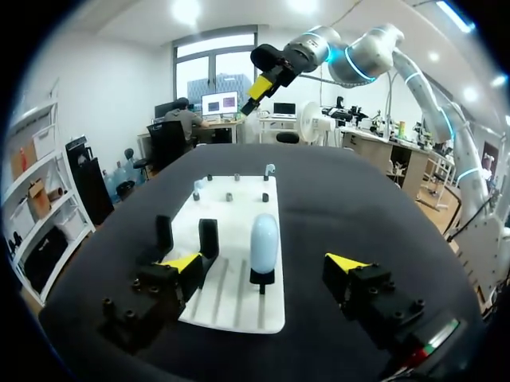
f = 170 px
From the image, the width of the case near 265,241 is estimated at 0.022 meters.
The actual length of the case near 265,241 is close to 0.050 meters.
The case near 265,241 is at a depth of 0.126 meters.
